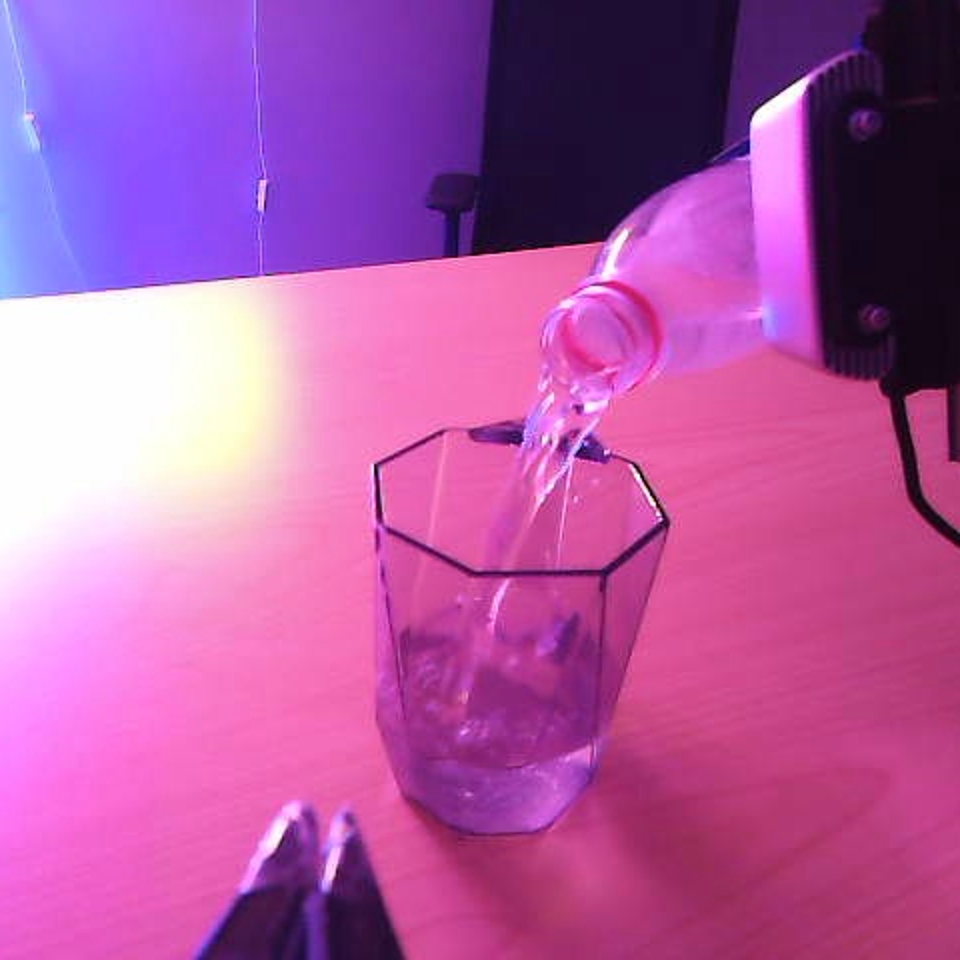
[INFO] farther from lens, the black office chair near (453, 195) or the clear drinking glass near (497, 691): The black office chair
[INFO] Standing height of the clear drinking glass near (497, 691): 10 cm
